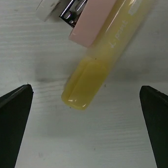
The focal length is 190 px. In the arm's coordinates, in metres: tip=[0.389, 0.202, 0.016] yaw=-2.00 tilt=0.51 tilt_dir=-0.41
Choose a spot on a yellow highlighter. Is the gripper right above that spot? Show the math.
Yellow highlighter: at (109, 46)
Spot straight below the gripper: (85, 89)
Offset right in the picture ~ 0.017 m
Offset up in the picture ~ 0.035 m
Picture right, in the arm's axes = (cos(yaw), sin(yaw)) = (cos(-2.00), sin(-2.00)) = (-0.416, -0.909)
Picture up, in the arm's axes = (-sin(yaw), cos(yaw)) = (0.909, -0.416)
Move = offset right * picture right + offset up * picture up = 0.017 * (-0.416, -0.909) + 0.035 * (0.909, -0.416) = (0.025, -0.030) m
New position = tip + move = (0.389, 0.202) + (0.025, -0.030) = (0.414, 0.172) m
Length of the move = sqrt(0.025**2 + (-0.030)**2) = 0.039 m
Lined up (within 0.02 m)? 0.039 >= 0.02, so no
